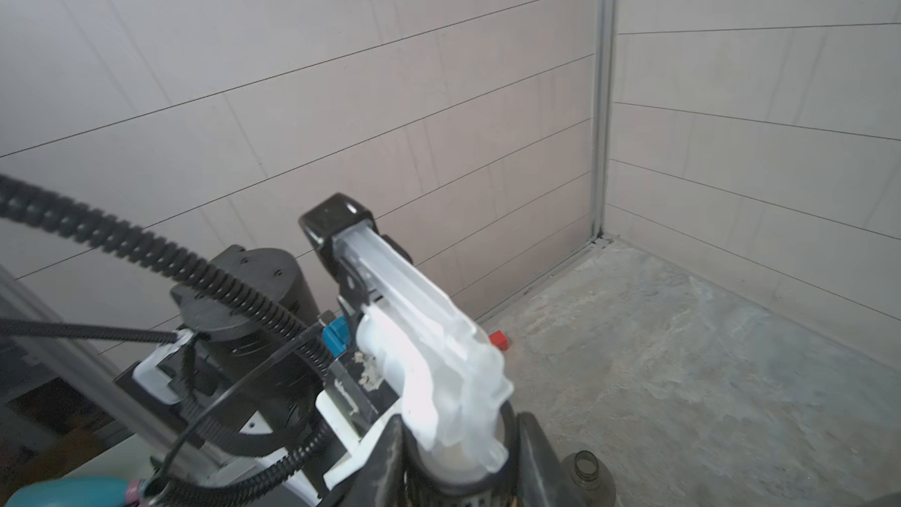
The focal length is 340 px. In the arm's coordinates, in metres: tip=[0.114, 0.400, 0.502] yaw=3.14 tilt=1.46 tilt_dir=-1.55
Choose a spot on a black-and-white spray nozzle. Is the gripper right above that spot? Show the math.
Black-and-white spray nozzle: pixel (425, 344)
Spot straight below the gripper: (461, 430)
Error right in the picture ≈ -0.002 m
Error up in the picture ≈ 0.002 m
Picture right, in the arm's axes = (cos(yaw), sin(yaw)) = (cos(3.14), sin(3.14)) = (-1.000, 0.002)
Picture up, in the arm's axes = (-sin(yaw), cos(yaw)) = (-0.002, -1.000)
Move = error right · picture right + error up · picture up = -0.002 · (-1.000, 0.002) + 0.002 · (-0.002, -1.000) = (0.002, -0.002) m
New position = tip + move = (0.114, 0.400) + (0.002, -0.002) = (0.116, 0.398) m
Distance to move = √(0.002² + (-0.002)²) = 0.003 m
Lined up (within 0.02 m)? 0.003 < 0.02, so yes
